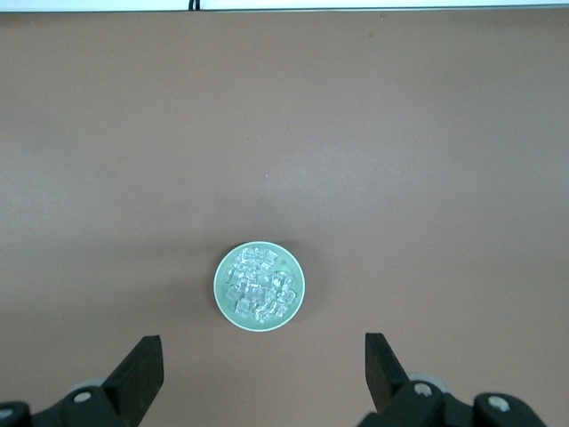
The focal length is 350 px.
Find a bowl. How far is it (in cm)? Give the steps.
Position in the image: (287, 262)
Edges: (213, 286), (304, 286)
Span in pixels = 304 - 213 = 91 px
Actual span ≈ 13.5 cm
Depth = focal length × actual span / span in pixels = 350 × 13.5 / 91 = 51.9 cm
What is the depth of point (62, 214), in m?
0.548
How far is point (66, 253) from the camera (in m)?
0.549
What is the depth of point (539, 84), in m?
0.562
